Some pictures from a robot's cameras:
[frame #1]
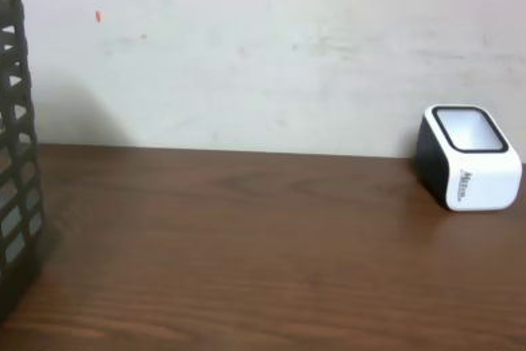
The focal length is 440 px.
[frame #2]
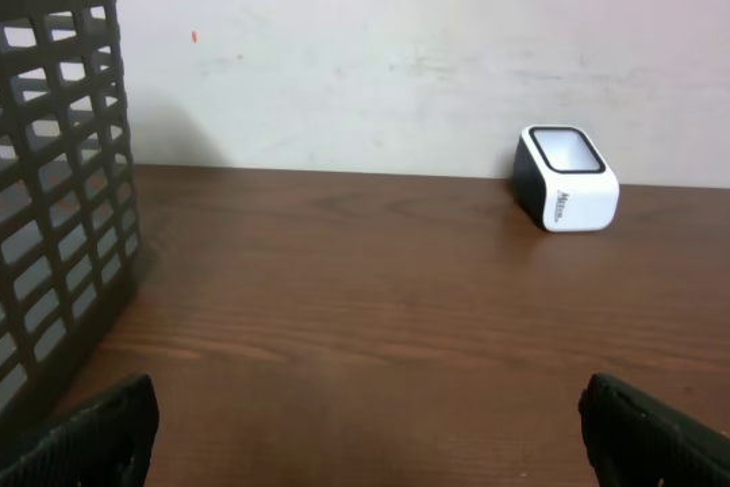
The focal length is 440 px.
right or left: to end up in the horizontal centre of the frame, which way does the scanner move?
Left.
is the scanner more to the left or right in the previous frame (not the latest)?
Right.
